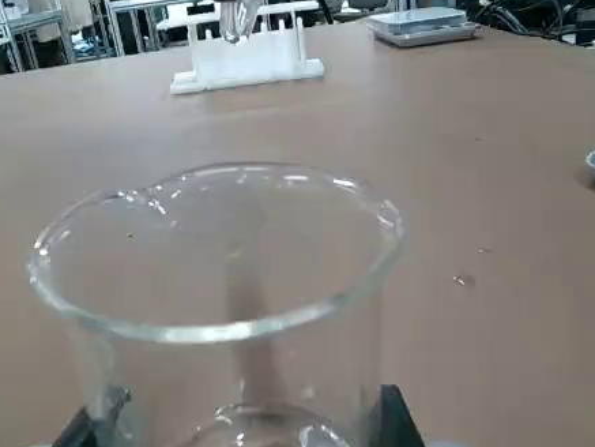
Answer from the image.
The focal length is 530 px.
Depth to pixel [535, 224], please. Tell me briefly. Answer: 11.9 in or so.
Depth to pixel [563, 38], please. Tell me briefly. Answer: About 32.3 in from the camera.
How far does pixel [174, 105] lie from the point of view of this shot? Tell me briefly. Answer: Looks like 27.2 in.
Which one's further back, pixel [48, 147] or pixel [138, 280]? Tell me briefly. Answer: Pixel [48, 147] is further away.
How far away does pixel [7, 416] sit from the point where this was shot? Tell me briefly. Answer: It's roughly 8.2 in from the lens.
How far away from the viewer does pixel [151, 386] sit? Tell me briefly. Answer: About 4.8 in from the camera.
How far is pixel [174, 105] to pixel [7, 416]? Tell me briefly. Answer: Straight line: 21.2 in.
